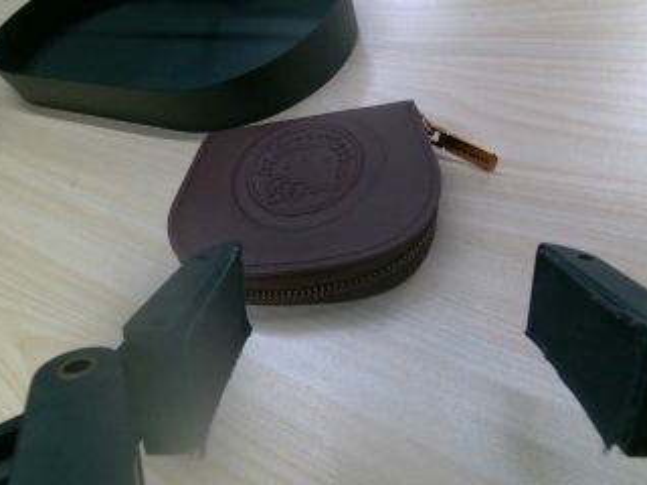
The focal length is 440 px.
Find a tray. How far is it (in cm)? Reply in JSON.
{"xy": [178, 65], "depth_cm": 30.1}
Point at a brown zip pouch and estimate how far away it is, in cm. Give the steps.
Location: (316, 186)
Edges: (171, 233), (440, 190)
Apparent size = √((440 − 171)² + (233 − 190)²) = 272 px
True size ≈ 10.4 cm
Distance = focal length × true size ÷ apparent size = 440 × 10.4 ÷ 272 = 16.8 cm
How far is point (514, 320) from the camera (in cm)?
15.0
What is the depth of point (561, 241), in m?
0.163
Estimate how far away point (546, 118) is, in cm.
19.9
